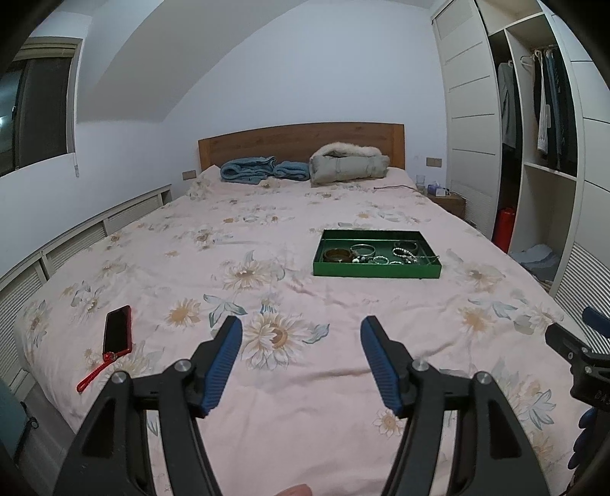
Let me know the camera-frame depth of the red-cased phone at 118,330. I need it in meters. Maybe 0.364 m.
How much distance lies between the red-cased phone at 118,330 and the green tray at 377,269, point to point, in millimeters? The distance is about 585 mm.
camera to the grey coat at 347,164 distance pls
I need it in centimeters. About 144.9 cm.
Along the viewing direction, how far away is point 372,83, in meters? Roughly 1.559 m.
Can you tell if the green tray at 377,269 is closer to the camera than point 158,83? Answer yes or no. Yes.
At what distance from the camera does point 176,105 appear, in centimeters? Close to 175.6 cm.
